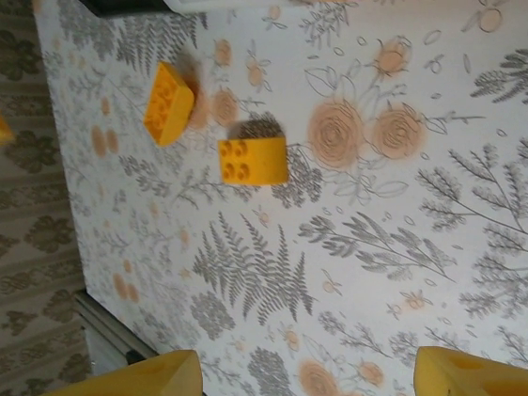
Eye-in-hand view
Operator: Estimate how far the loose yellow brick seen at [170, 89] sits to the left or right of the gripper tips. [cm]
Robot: left: 10.6
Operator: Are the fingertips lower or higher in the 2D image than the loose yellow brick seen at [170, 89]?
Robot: lower
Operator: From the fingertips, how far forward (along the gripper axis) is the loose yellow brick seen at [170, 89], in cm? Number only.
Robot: 24.2
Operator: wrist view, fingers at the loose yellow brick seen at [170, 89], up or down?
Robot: up
